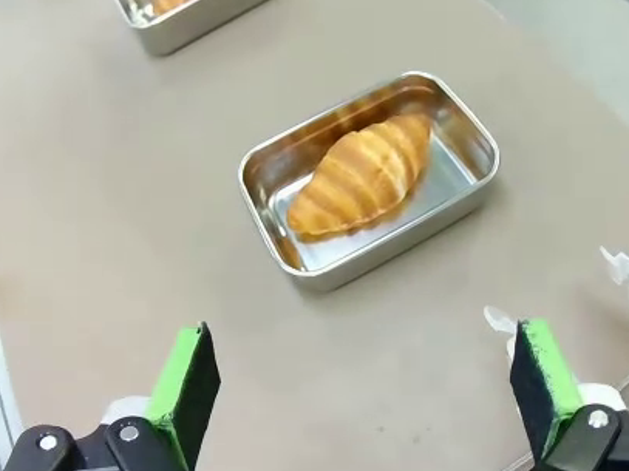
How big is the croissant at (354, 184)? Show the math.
Real size: about 14.3 cm
Edges: (304, 236), (424, 115)
Size in pixels = sqrt((424 - 304)^2 + (236 - 115)^2) = 170 px
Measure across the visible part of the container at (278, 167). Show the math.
Real size: about 12.9 cm
Edges: (336, 107), (409, 248)
Size in pixels = sqrt((409 - 336)^2 + (248 - 107)^2) = 159 px
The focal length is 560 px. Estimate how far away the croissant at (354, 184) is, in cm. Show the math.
Distance from the camera = focal length * real size / size in pixels = 560 * 14.3 / 170 = 47.1 cm
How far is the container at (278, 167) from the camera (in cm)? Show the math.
Distance from the camera = focal length * real size / size in pixels = 560 * 12.9 / 159 = 45.4 cm
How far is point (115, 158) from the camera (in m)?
0.551
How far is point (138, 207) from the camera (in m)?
0.509
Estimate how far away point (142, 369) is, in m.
0.419
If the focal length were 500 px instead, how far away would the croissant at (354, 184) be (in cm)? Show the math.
Distance from the camera = focal length * real size / size in pixels = 500 * 14.3 / 170 = 42.1 cm
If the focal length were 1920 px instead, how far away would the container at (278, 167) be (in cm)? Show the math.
Distance from the camera = focal length * real size / size in pixels = 1920 * 12.9 / 159 = 155.8 cm
